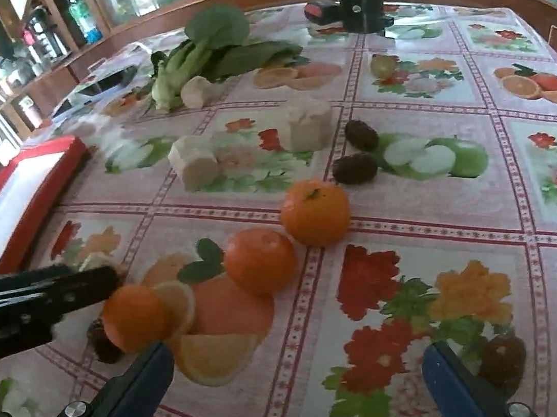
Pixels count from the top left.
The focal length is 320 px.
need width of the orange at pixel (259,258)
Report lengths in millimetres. 35 mm
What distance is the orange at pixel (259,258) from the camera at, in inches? 5.6 in
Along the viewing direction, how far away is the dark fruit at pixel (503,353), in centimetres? 10.3 cm
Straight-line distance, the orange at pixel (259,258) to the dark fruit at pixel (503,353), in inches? 4.5 in
